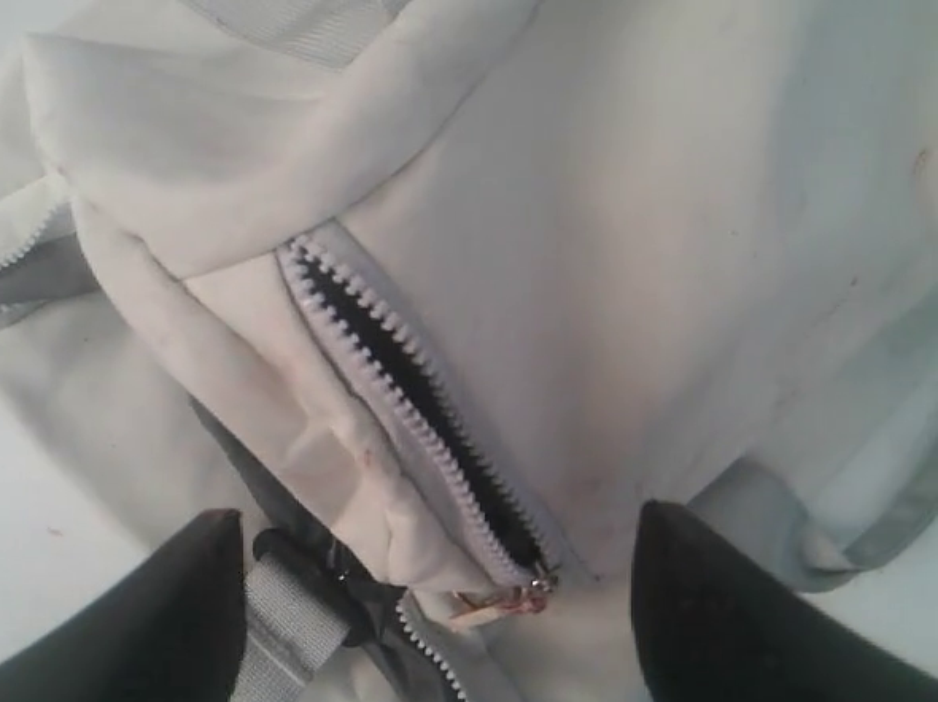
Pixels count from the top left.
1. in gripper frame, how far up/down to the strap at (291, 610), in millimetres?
92 millimetres down
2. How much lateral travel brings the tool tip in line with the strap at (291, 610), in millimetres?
44 millimetres left
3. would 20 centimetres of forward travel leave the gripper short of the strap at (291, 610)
no
